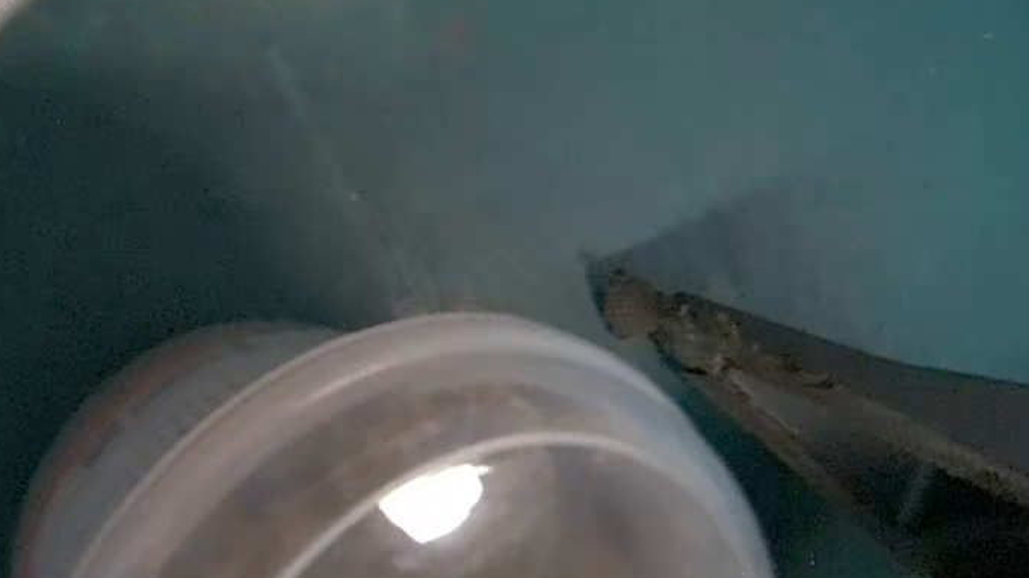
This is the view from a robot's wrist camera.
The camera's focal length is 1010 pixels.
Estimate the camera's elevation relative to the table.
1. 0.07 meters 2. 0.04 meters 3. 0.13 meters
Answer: 3
